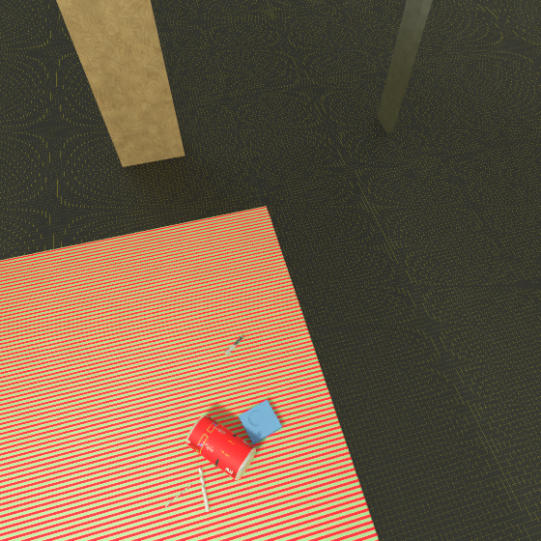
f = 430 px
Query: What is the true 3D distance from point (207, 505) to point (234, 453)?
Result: about 11 centimetres
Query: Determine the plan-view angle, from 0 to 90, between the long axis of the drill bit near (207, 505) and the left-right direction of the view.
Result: about 75 deg
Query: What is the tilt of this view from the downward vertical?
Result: about 32 deg
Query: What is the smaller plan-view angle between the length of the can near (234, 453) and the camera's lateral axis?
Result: about 32 deg
